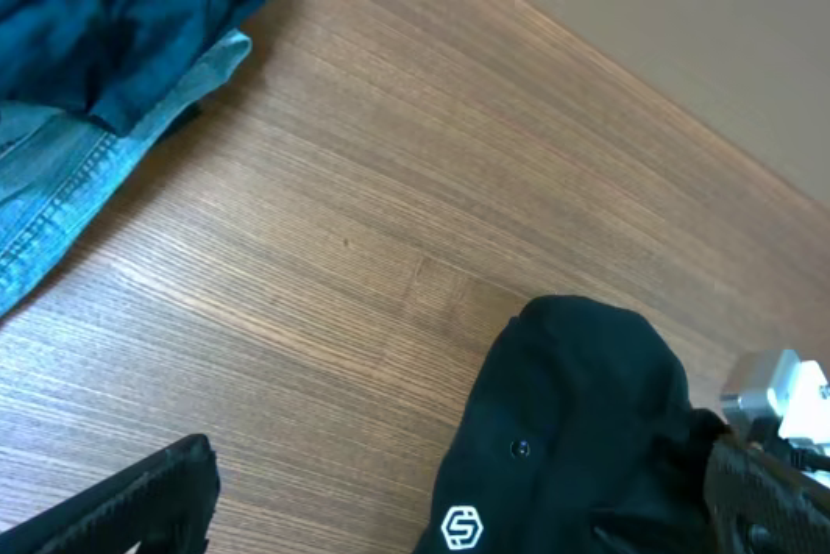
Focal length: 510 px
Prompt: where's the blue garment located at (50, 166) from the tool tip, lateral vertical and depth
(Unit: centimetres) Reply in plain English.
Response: Move 21.3 cm left, 1.2 cm up and 18.6 cm forward.

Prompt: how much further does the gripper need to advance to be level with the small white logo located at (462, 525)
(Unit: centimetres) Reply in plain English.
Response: 11.5 cm ahead.

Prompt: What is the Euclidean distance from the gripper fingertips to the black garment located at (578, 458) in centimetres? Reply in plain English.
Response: 21.6 cm away.

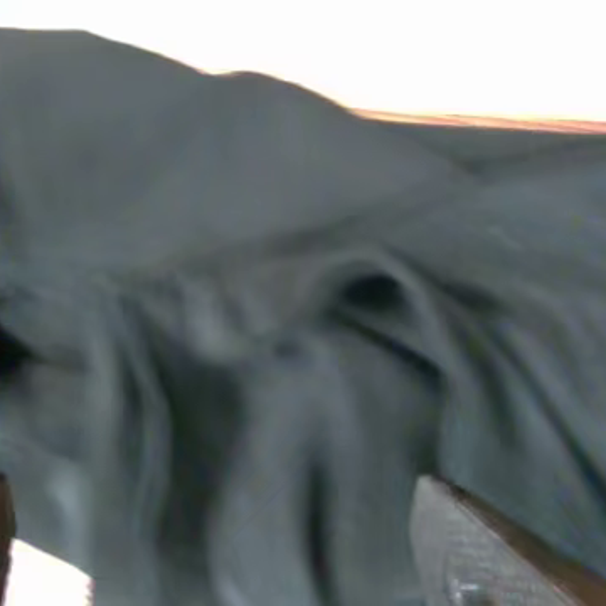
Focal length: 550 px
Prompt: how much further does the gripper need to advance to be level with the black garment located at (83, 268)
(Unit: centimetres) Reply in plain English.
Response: 12.1 cm ahead.

